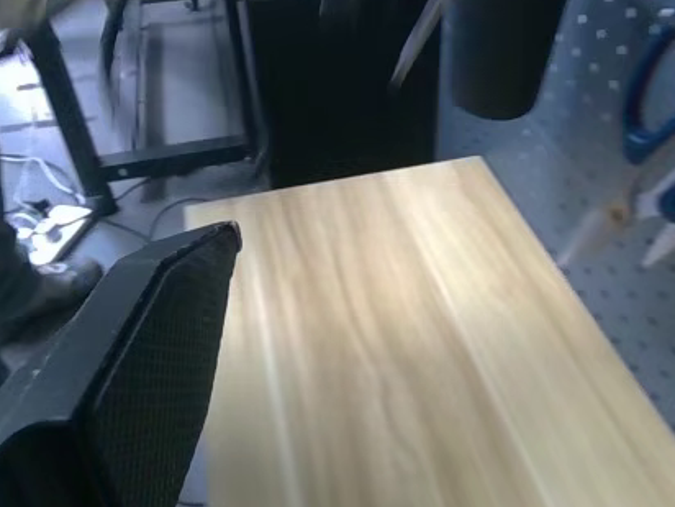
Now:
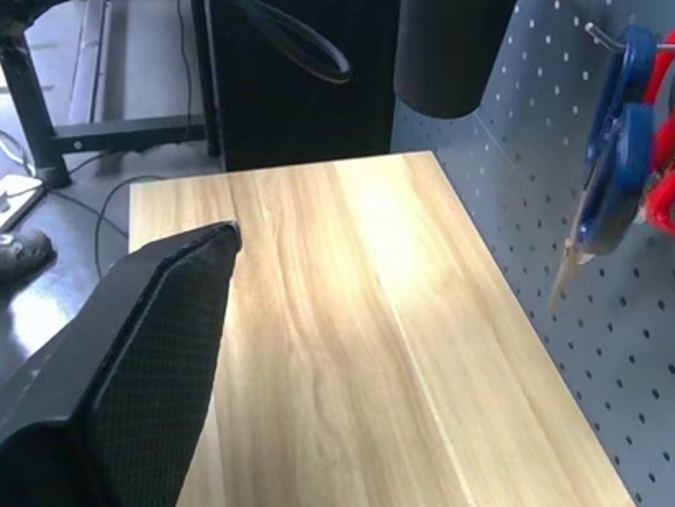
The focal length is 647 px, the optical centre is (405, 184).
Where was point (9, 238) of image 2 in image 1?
[63, 267]
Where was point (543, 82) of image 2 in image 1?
[597, 78]
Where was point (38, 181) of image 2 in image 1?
[87, 209]
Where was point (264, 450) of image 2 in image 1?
[338, 465]
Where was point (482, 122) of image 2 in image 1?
[533, 123]
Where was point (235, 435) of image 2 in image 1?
[308, 449]
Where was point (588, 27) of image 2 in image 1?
[646, 17]
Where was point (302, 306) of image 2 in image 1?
[364, 318]
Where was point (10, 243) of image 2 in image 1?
[64, 271]
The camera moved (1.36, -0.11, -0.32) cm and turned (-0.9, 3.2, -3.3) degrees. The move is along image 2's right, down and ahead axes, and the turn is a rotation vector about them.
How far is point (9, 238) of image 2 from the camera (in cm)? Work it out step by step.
Same point in image 1: (63, 267)
Lens distortion: small
Without the rotation = (63, 267) rotated by (0.9, -3.2, 3.3) degrees = (12, 238)
Shift in x = 12 - 9 = 3 px, too small to triangulate
Estimated depth ≈ 144.4 cm
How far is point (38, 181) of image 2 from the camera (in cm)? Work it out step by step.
Same point in image 1: (87, 209)
Lens distortion: small
Without the rotation = (87, 209) rotated by (0.9, -3.2, 3.3) degrees = (40, 179)
Shift in x = 40 - 38 = 2 px, too small to triangulate
Estimated depth ≈ 166.7 cm
